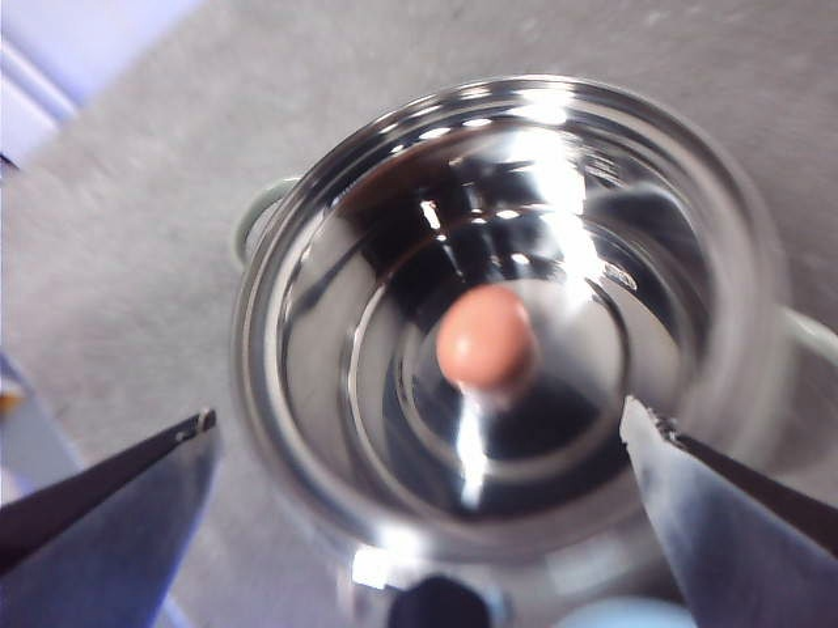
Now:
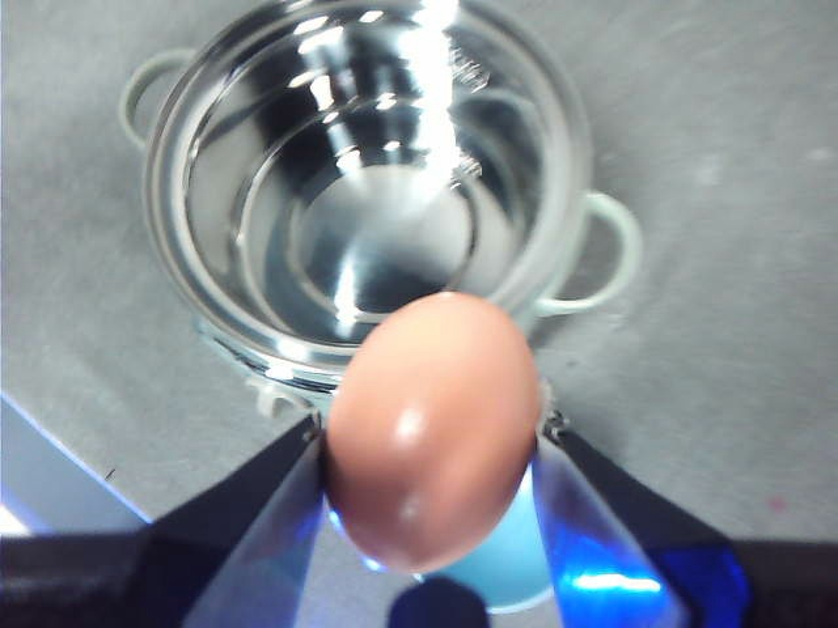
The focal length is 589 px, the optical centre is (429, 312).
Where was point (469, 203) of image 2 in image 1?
[620, 319]
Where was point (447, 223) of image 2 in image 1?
[594, 344]
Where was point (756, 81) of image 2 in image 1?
out of view
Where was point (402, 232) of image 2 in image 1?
[537, 356]
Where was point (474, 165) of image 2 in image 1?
[626, 276]
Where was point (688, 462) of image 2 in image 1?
out of view
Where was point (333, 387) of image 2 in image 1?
hidden
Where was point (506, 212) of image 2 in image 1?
[670, 334]
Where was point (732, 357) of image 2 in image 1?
out of view
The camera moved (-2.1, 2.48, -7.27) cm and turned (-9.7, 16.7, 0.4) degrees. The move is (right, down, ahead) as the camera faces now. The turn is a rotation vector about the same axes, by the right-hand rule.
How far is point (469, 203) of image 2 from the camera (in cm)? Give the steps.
Match in image 1: (620, 319)
Lens distortion: small
Corrected for the turn = (620, 319) rotated by (9.7, -16.7, -0.4) degrees = (443, 219)
Shift in x = 443 − 469 = -26 px
Pixels from centre = 443 − 429 = 14 px
Depth = (focal length × move right − pixels from centre × move ahead) ÷ shift = (589 × (-2.1) − 14 × (-7.27)) ÷ (-26) = (-1236.9 − (-101.78)) ÷ (-26) = -1135.12 ÷ (-26) = 43.7 cm
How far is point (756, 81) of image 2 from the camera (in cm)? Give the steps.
Match in image 1: out of view, so can't triangulate
Depth ≈ 48.2 cm
